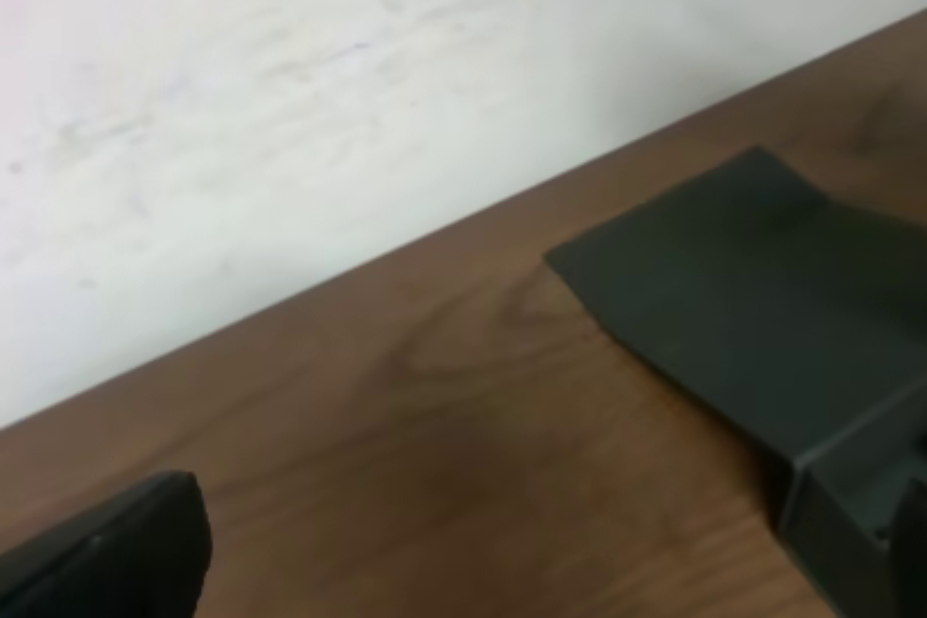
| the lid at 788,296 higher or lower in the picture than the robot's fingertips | higher |
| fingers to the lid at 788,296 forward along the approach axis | 31.1 centimetres |
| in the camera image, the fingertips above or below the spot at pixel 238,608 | above |
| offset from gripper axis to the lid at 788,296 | 14.6 centimetres right, 14.7 centimetres down |
